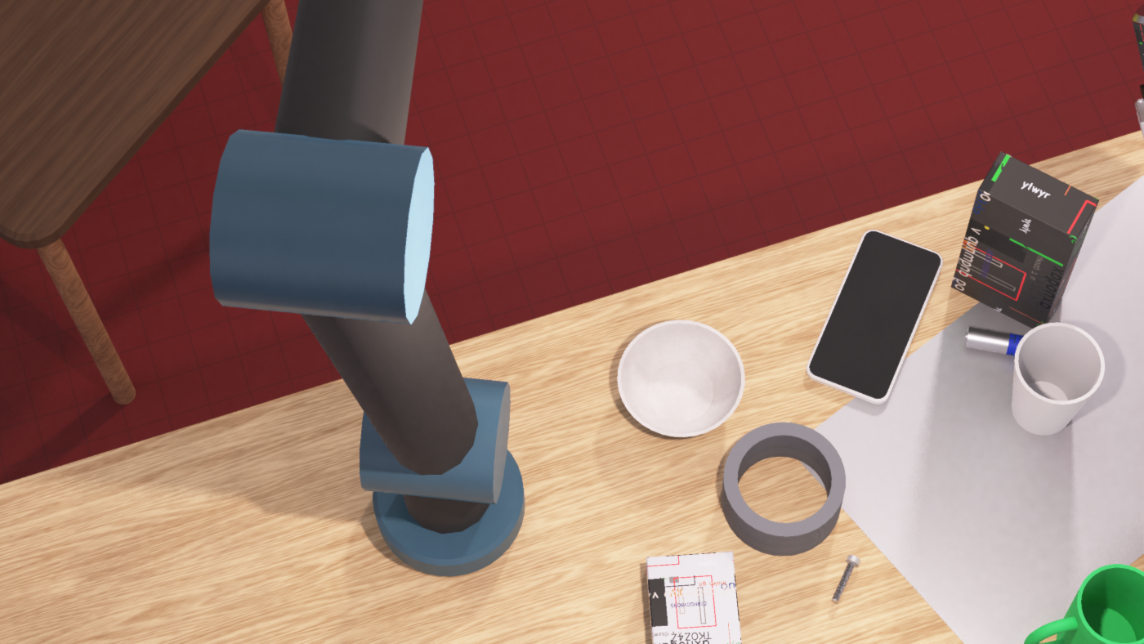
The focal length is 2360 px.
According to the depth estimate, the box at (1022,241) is 1.90 m from the camera.
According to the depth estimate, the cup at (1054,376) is 1.98 m from the camera.
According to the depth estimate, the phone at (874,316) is 2.01 m from the camera.
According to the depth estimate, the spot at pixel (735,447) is 1.92 m from the camera.
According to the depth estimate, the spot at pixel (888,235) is 2.05 m from the camera.
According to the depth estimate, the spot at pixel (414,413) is 1.57 m from the camera.
